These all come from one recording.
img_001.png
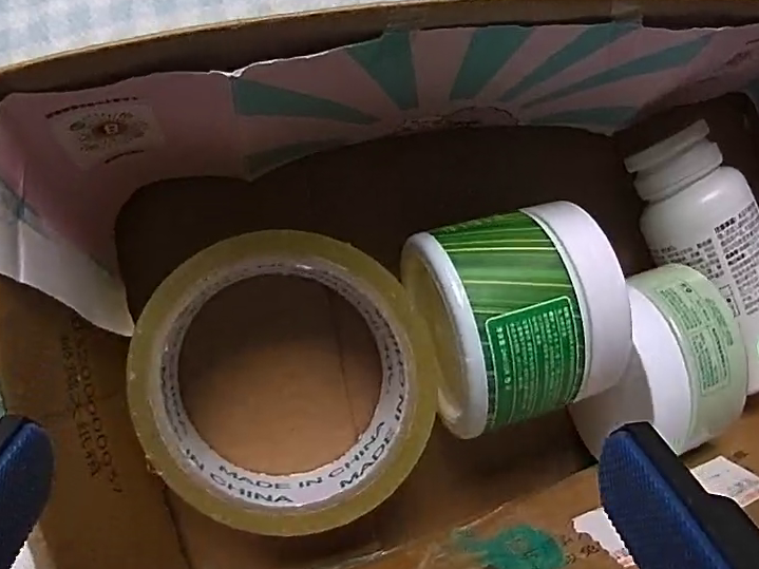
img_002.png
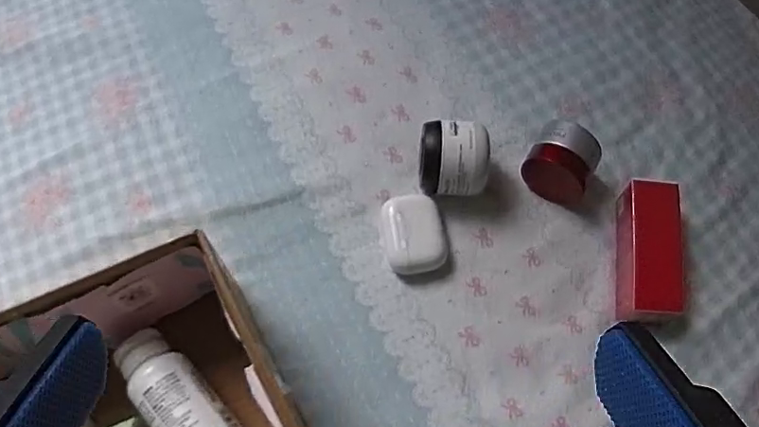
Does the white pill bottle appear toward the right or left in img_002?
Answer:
left
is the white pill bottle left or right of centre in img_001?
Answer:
right
